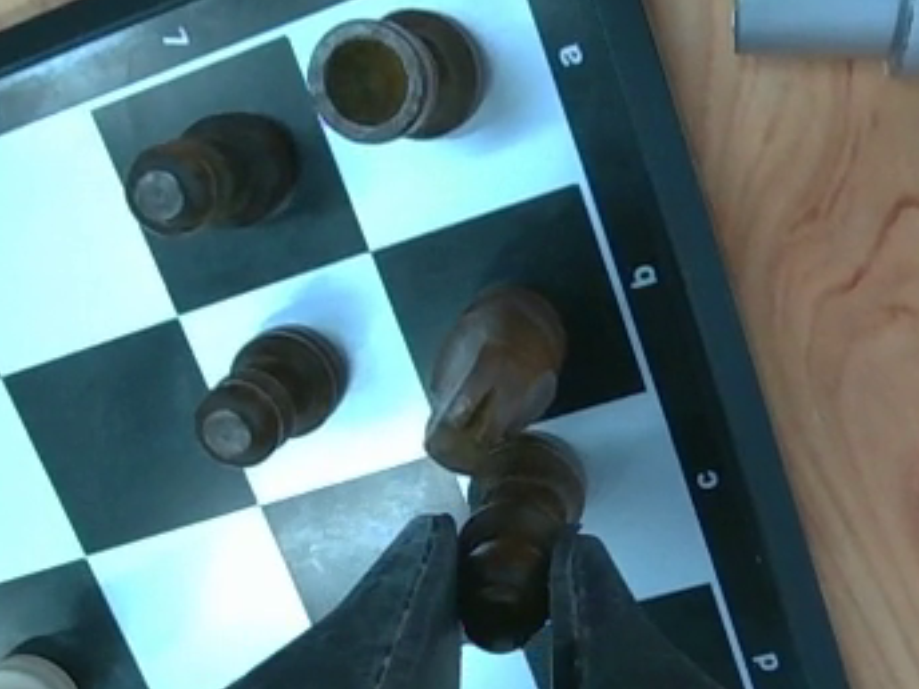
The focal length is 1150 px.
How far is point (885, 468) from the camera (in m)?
0.18
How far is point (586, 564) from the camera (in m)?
0.12
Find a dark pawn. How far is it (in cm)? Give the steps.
Position in the image: (276, 396)
Edges: (236, 364), (304, 432)
Size in the image = sqrt((304 - 236)^2 + (432 - 364)^2) = 96 px
Real size ≈ 1.3 cm
Depth = focal length * real size / size in the image = 1150 * 1.3 / 96 = 15.6 cm
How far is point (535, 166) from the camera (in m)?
0.16
